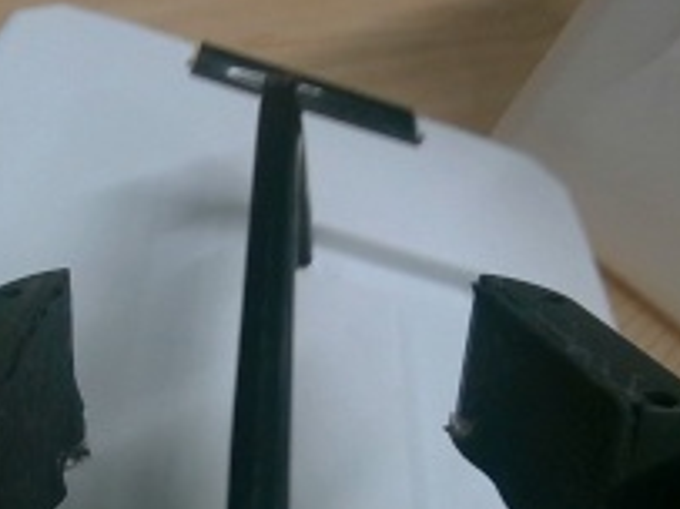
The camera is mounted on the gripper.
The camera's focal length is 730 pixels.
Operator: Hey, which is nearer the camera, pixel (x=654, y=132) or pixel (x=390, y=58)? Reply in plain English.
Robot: Pixel (x=654, y=132).
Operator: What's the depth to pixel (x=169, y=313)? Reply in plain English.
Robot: It's roughly 14.5 centimetres from the lens.
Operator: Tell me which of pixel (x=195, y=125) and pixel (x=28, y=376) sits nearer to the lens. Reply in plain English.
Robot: The nearer one is pixel (x=28, y=376).
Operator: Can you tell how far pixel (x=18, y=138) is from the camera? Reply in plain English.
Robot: Close to 15.7 centimetres.
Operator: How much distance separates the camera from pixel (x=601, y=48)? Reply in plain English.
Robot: It's 23.0 centimetres away.
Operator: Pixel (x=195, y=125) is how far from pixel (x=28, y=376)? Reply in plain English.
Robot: roughly 12.0 centimetres
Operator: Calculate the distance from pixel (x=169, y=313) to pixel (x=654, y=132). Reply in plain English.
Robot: Straight line: 15.8 centimetres.
